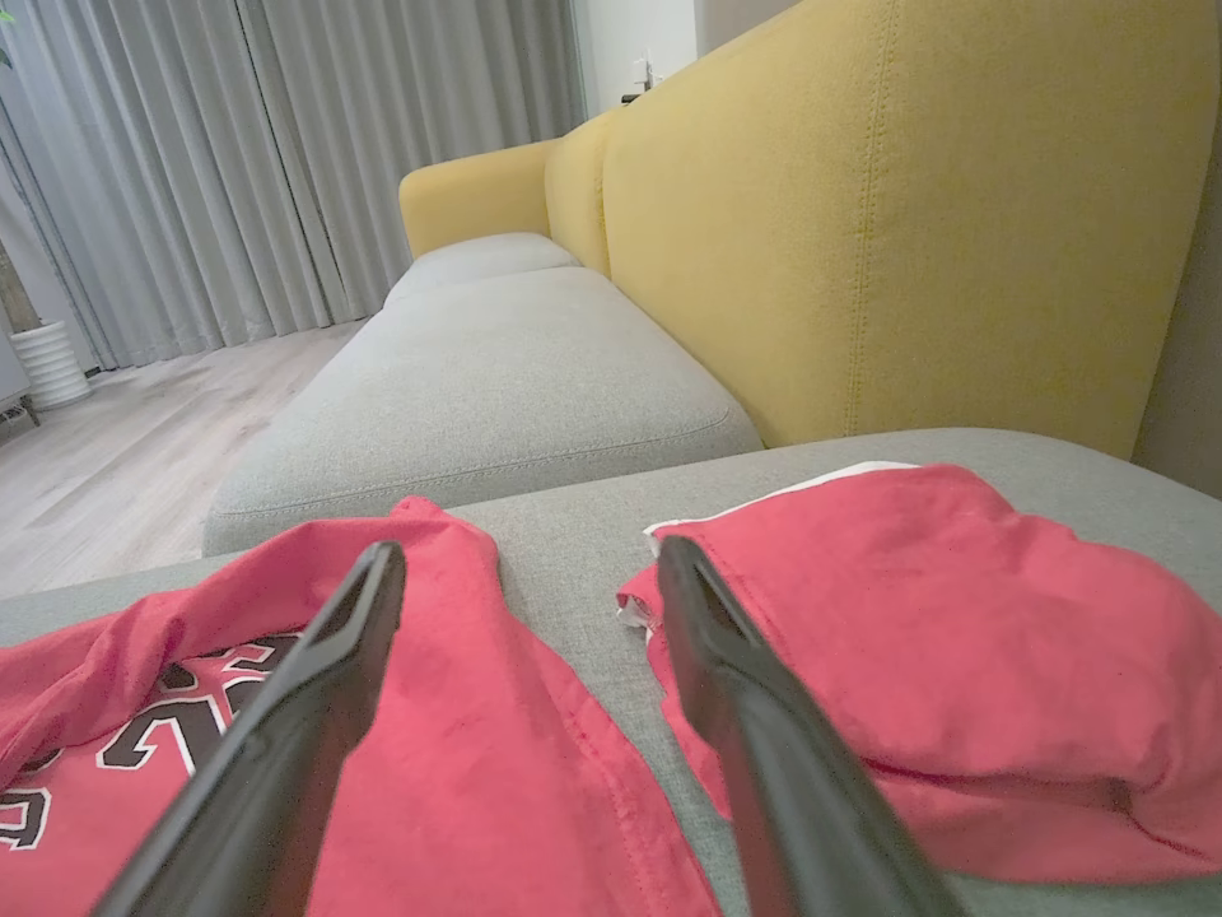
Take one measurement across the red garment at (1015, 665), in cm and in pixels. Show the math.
Physical span ≈ 16.7 cm
Edges: (855, 476), (1193, 875)
Span in the image = √((1193 - 855)² + (875 - 476)²) = 523 px
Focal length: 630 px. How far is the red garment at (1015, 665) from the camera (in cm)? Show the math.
Depth = focal length × physical span / span in the image = 630 × 16.7 / 523 = 20.1 cm
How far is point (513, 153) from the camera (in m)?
2.507
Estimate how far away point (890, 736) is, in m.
0.166
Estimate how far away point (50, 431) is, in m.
2.498
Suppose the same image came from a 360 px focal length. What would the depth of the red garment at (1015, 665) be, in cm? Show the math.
Depth = focal length × physical span / span in the image = 360 × 16.7 / 523 = 11.5 cm
